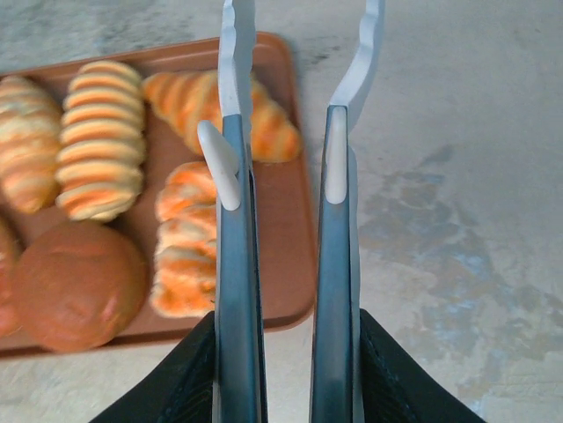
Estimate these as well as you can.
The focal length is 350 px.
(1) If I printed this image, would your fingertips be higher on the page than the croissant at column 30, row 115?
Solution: No.
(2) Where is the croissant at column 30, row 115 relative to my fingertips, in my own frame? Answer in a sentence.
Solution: 21.4 cm left, 1.1 cm up and 21.5 cm forward to get there.
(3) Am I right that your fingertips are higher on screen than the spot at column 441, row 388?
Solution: Yes.
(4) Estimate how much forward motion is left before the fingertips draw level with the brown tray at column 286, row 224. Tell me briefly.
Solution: The brown tray: 17.2 cm.
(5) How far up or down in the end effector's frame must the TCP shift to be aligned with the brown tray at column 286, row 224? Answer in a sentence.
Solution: In the end effector's frame, the vertical correction needed to align with the brown tray at column 286, row 224 is 6.7 cm down.
